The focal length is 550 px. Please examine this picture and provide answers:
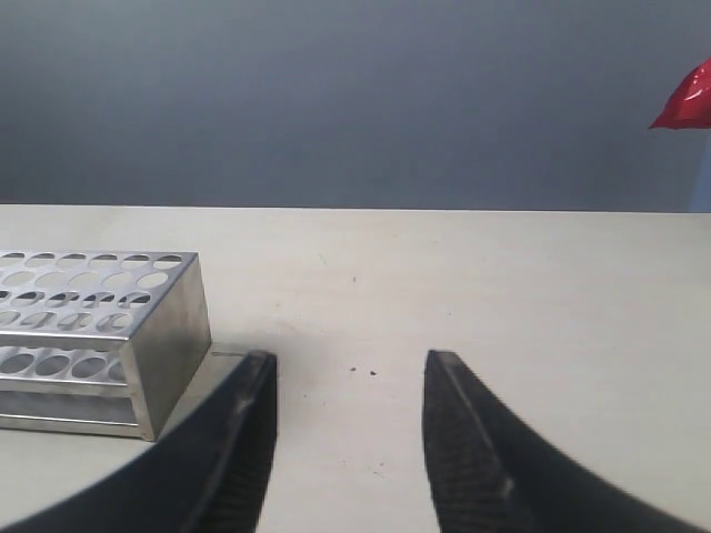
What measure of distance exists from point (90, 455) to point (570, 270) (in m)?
0.446

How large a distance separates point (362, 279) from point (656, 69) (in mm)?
564

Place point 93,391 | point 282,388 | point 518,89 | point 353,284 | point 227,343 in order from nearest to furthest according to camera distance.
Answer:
1. point 93,391
2. point 282,388
3. point 227,343
4. point 353,284
5. point 518,89

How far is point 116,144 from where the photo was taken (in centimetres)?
94.5

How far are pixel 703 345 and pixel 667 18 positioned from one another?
0.525m

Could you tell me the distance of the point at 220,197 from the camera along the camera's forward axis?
969mm

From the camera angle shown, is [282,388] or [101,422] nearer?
[101,422]

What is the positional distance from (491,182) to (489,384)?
0.544m

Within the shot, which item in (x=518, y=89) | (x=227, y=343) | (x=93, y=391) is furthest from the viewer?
(x=518, y=89)

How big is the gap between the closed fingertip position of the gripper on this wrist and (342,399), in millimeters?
292

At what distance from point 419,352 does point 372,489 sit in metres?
0.133

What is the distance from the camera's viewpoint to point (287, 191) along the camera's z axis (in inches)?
37.30

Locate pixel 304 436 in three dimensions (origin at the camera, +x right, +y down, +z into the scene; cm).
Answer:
(-3.3, 13.0, 37.1)

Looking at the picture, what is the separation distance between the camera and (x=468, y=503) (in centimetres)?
8.5

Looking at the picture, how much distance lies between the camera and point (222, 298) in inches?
20.83

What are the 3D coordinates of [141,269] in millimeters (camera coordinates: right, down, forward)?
(-157, 19, 406)

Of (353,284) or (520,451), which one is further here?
(353,284)

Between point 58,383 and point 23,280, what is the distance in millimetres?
96

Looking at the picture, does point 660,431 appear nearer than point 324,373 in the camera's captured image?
Yes

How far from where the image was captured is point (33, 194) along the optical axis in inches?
40.04

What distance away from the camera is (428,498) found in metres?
0.326

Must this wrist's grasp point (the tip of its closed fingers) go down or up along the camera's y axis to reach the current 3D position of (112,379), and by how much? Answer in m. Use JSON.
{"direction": "down", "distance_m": 0.055}

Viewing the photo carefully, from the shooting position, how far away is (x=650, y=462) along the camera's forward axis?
13.51 inches

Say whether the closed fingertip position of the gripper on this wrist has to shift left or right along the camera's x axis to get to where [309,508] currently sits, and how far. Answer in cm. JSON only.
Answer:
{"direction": "left", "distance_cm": 2.6}

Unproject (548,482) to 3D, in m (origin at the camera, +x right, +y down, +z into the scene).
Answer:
(0.025, 0.031, 0.071)

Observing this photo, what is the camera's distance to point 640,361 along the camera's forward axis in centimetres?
42.5

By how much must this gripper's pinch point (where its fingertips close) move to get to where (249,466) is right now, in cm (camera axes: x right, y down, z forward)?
(-1.7, 0.5, -2.8)
